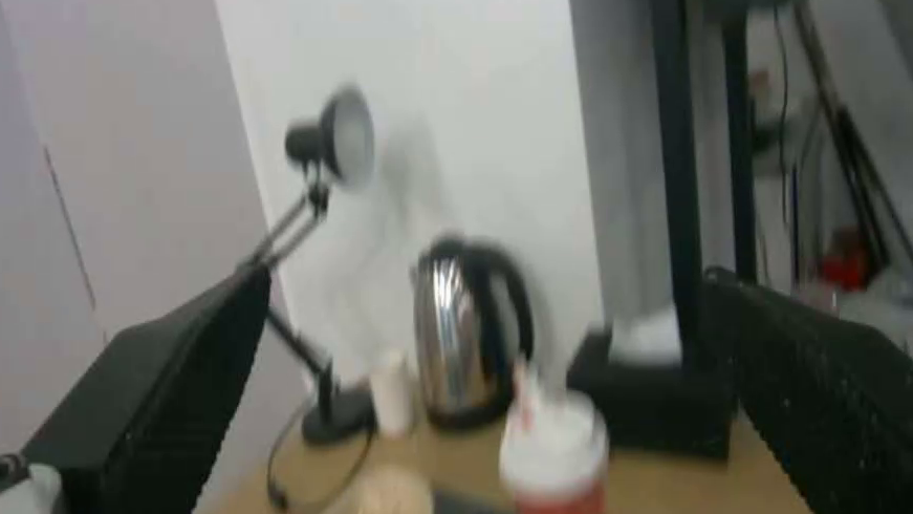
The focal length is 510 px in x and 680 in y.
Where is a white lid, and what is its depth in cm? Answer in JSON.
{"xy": [555, 442], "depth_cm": 41.4}
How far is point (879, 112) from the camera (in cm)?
230.3
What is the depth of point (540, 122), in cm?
78.0
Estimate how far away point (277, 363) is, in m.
1.346
